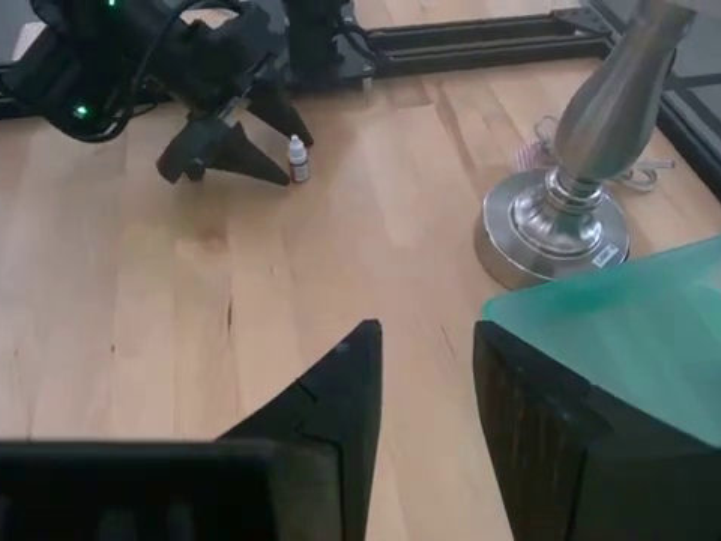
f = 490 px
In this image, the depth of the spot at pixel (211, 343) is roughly 15.0 inches.
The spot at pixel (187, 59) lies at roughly 15.4 inches from the camera.
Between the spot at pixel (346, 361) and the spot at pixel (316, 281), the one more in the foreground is the spot at pixel (346, 361).
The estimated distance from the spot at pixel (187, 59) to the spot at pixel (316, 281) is 8.1 inches.
